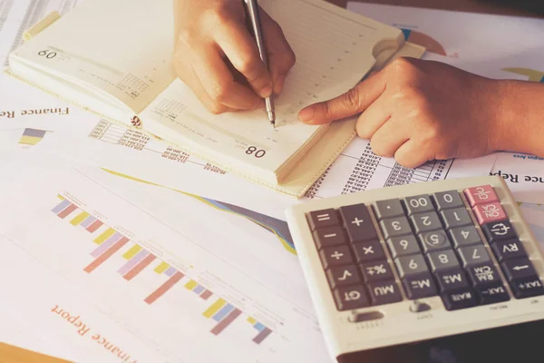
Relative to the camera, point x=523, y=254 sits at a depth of 47.1 cm.
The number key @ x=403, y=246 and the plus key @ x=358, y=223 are 2.6 cm apart.
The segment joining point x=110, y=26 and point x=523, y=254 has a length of 30.8 cm.
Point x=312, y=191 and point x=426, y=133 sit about 7.4 cm from each other.
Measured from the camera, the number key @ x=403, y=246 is 47.3 cm away.
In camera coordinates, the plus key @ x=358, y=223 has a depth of 48.0 cm.
